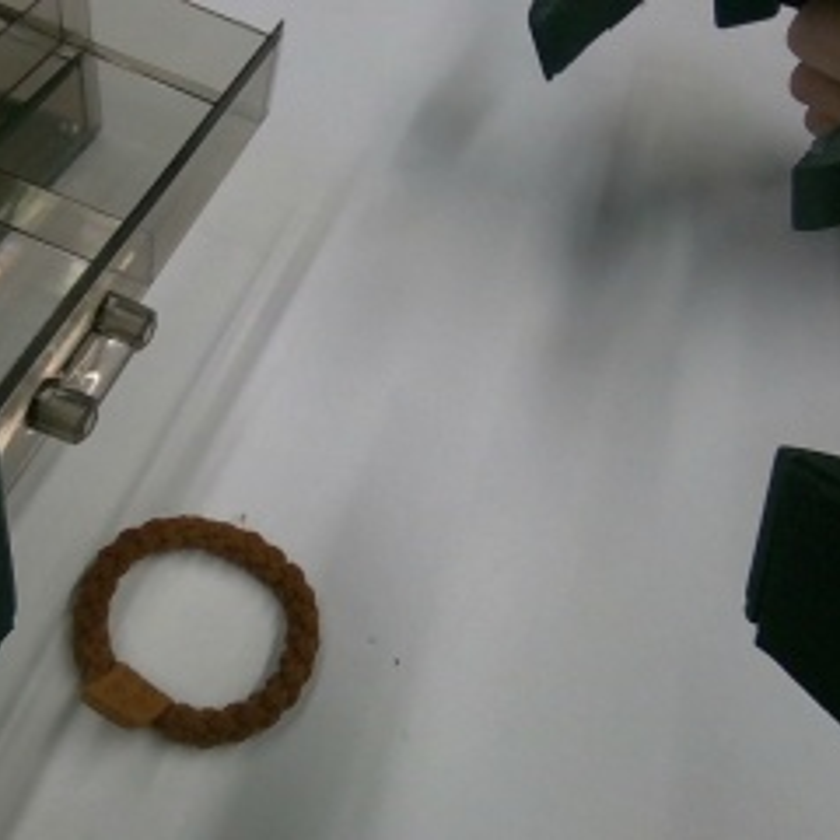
### How far does the tan tag at (124, 694) lie from the point of view of this shot?
159 mm

### The tan tag at (124, 694): how wide?
14 mm

